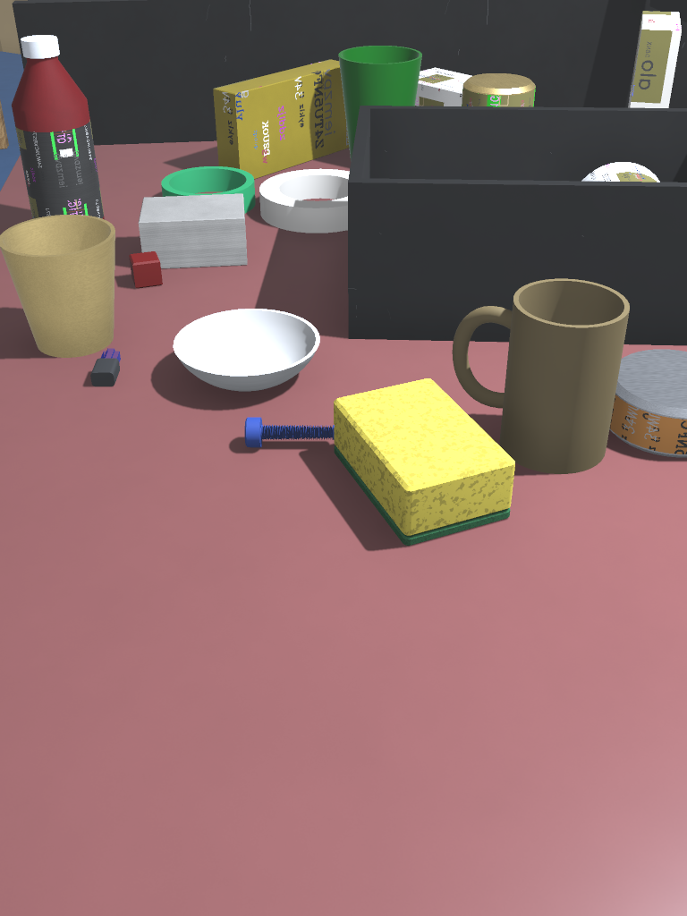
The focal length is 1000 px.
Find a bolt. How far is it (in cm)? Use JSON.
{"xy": [282, 432], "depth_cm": 62.3}
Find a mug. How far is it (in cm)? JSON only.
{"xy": [553, 371], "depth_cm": 56.7}
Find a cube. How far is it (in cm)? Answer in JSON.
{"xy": [146, 269], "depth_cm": 82.3}
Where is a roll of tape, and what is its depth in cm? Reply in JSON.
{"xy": [306, 211], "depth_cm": 92.1}
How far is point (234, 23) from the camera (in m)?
1.23
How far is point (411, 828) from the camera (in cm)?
39.9
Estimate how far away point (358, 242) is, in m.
0.71
